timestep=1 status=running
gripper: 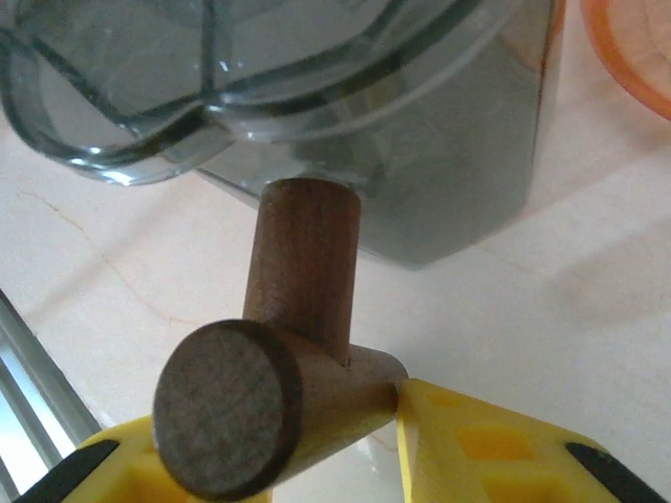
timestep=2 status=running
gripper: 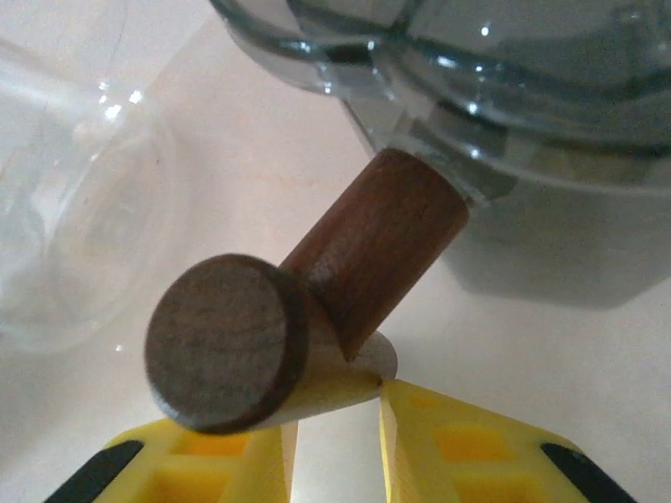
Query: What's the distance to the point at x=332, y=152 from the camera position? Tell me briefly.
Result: Somewhere near 15.3 cm.
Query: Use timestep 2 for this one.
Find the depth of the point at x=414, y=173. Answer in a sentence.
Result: The point at x=414, y=173 sits about 5.4 cm away.
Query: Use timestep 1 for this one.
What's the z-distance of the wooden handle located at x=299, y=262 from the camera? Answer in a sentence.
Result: That's 6.2 cm.
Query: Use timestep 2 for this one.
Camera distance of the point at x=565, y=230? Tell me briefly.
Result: About 11.6 cm from the camera.
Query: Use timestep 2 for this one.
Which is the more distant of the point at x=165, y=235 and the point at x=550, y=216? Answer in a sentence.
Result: My answer is the point at x=165, y=235.
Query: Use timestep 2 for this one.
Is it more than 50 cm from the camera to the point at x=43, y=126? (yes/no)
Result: no
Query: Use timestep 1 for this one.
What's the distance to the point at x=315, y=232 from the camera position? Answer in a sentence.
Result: It's 6.3 cm away.
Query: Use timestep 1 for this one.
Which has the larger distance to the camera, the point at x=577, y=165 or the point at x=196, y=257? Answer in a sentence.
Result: I think the point at x=196, y=257.
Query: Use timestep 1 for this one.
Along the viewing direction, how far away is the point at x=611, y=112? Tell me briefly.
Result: Depth: 11.5 cm.
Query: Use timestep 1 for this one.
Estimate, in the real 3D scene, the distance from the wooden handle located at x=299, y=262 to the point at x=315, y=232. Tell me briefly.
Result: About 0.5 cm, straight-line.
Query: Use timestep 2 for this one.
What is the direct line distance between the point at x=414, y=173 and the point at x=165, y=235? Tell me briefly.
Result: Estimated: 14.7 cm.
